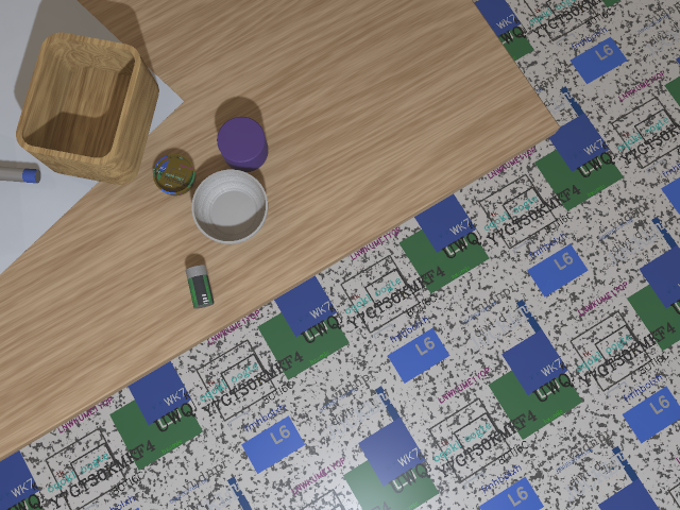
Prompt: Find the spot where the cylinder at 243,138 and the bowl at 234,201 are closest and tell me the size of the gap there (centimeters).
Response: 0.7 cm.

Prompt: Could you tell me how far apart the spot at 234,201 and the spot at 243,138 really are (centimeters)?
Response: 8.4 cm.

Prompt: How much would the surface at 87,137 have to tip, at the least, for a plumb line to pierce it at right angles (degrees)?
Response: 0°.

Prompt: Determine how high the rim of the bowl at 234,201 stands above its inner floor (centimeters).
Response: 3.1 cm.

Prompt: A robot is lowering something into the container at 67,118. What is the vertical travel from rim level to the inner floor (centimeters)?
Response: 8.1 cm.

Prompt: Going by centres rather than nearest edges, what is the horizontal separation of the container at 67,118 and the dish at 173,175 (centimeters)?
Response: 12.5 cm.

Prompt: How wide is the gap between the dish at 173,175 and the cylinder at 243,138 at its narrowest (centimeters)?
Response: 4.0 cm.

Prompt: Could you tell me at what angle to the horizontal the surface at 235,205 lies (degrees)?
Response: 0°.

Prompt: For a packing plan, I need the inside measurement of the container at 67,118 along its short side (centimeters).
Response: 11.1 cm.

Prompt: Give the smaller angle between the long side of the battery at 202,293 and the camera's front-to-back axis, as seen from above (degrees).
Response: 14°.

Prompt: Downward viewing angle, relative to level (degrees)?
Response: 79°.

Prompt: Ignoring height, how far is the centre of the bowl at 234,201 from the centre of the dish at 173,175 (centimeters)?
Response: 9.2 cm.

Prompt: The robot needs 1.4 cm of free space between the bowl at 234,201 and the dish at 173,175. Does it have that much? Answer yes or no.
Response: Yes.

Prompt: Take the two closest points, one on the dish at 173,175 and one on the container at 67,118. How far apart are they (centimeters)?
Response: 2.3 cm.

